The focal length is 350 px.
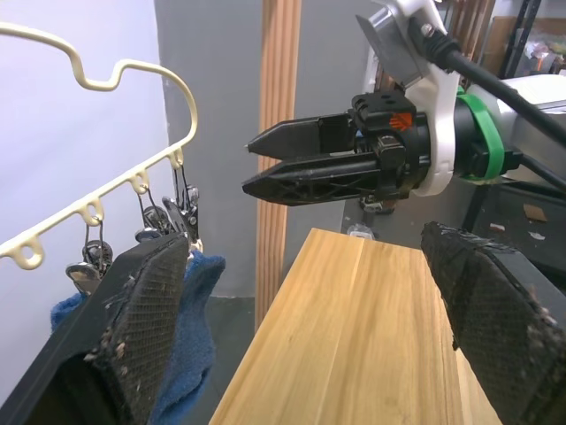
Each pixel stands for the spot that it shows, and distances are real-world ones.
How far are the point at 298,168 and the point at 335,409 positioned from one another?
29.5 cm

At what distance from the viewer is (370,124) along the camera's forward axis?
0.181 m

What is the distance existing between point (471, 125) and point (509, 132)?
0.88 inches

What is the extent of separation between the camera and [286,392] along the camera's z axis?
0.372m

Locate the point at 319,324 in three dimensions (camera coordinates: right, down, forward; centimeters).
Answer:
(5.0, 14.6, 45.8)

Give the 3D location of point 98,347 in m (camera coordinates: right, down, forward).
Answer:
(-0.030, 0.022, 0.057)

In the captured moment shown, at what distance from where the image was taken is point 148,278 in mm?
71

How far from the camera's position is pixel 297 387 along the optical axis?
0.379 m

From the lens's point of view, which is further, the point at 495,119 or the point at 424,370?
the point at 424,370

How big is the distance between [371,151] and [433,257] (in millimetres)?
93

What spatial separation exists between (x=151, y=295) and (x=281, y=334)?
393 mm

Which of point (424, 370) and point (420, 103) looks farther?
point (424, 370)

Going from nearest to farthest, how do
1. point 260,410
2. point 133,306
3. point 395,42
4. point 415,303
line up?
point 133,306 → point 395,42 → point 260,410 → point 415,303

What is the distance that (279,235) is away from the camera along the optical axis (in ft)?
1.788

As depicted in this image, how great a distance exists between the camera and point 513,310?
66 millimetres

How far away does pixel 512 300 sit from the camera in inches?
2.60

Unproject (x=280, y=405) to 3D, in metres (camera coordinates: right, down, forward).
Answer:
(-0.001, 0.199, 0.359)

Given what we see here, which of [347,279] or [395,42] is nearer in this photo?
[395,42]

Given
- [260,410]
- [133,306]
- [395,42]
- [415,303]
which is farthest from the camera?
[415,303]

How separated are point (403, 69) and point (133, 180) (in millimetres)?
173

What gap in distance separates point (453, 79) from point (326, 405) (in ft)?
1.085

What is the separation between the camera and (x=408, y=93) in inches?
7.37

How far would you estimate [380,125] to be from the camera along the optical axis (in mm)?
181
